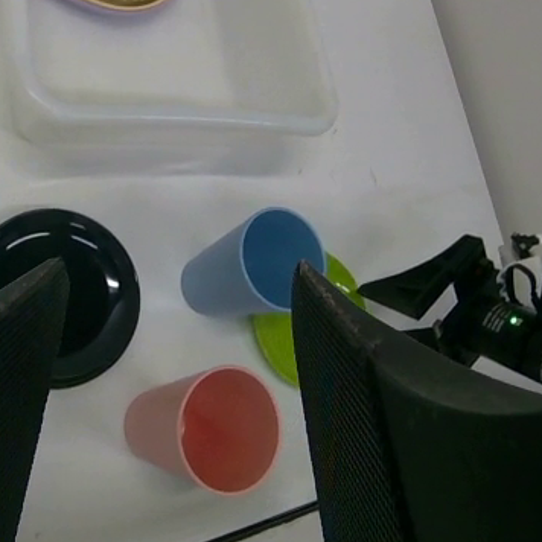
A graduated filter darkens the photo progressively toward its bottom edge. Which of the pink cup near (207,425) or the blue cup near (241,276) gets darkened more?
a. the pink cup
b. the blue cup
a.
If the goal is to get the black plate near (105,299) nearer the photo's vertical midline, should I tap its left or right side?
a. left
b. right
a.
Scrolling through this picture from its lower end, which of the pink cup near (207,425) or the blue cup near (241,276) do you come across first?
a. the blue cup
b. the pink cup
b.
